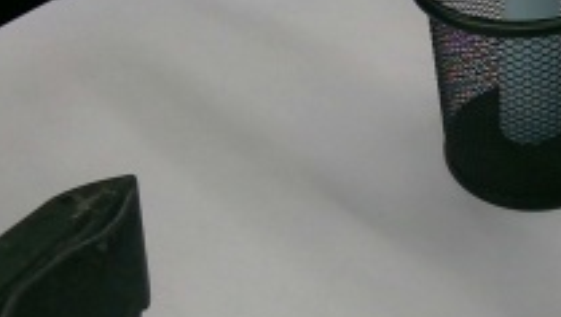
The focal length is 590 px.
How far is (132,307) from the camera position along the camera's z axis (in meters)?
0.081

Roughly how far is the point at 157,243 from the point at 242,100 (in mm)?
106

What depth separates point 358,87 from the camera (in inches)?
13.26

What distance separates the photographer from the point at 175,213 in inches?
12.09

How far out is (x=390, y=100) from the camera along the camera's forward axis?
321 millimetres

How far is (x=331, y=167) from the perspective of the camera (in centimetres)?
29.8

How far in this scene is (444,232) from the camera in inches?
9.79

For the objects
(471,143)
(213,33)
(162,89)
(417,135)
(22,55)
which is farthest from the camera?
(22,55)

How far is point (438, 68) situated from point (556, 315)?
0.106 meters

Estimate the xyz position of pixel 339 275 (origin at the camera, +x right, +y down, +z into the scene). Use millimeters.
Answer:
(26, 50, 250)

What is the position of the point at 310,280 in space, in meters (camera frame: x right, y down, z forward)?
(0.014, 0.053, 0.253)

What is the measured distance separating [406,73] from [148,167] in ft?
0.510

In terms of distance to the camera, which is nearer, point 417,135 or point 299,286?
point 299,286

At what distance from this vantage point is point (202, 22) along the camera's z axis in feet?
1.447

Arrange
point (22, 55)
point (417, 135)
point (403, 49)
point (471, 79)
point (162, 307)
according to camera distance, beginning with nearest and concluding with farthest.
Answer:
1. point (471, 79)
2. point (162, 307)
3. point (417, 135)
4. point (403, 49)
5. point (22, 55)

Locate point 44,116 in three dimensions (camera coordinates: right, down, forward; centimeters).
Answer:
(-15.2, -2.7, 40.8)

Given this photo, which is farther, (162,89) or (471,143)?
(162,89)

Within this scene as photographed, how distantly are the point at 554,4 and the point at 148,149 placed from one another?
233 mm

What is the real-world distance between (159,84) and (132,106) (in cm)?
2.3

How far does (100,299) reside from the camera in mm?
74

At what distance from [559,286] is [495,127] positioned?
67mm

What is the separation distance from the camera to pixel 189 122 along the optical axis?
35.9cm

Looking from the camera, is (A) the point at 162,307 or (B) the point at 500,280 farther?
(A) the point at 162,307
